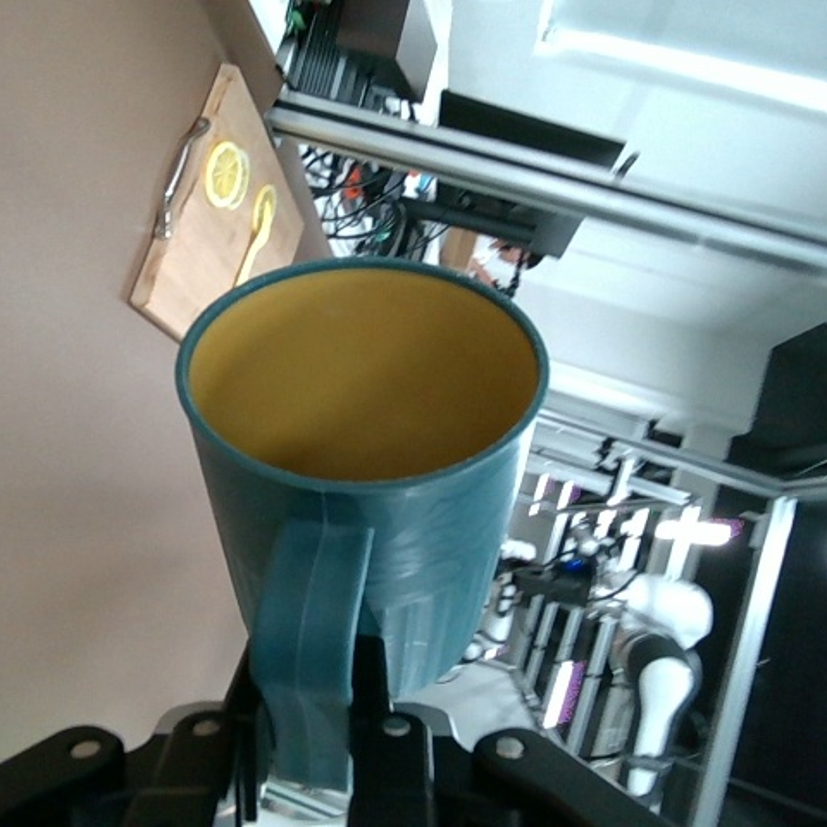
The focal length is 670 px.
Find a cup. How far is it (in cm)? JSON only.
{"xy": [360, 395], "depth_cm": 19.3}
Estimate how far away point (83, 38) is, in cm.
42.0
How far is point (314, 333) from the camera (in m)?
0.180
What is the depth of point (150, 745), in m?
0.120
